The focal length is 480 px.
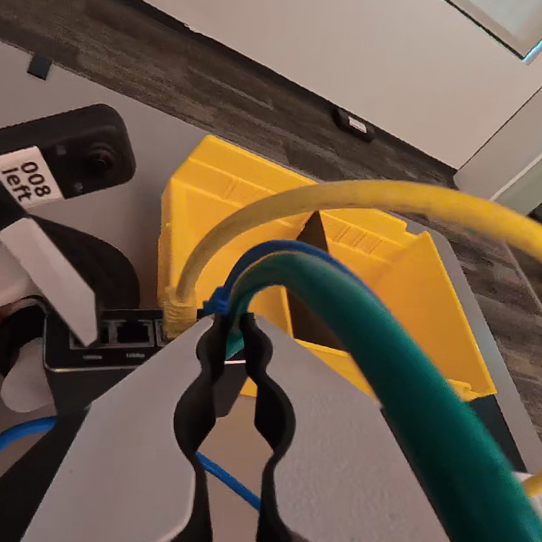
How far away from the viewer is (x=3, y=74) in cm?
52.2

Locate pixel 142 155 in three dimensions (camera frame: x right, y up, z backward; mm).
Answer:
(-147, 121, -560)

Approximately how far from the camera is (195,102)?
2337 mm

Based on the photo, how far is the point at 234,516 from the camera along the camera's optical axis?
327mm

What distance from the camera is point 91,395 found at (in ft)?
0.604

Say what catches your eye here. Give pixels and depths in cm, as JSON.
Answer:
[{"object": "yellow bin", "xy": [406, 279], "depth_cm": 56.8}]

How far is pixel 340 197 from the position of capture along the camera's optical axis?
0.118 m

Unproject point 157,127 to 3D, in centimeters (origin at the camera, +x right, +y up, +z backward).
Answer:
(-14.2, 16.5, -61.3)

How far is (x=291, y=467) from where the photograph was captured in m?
0.078

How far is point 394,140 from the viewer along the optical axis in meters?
3.519

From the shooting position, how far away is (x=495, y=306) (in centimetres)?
269.8
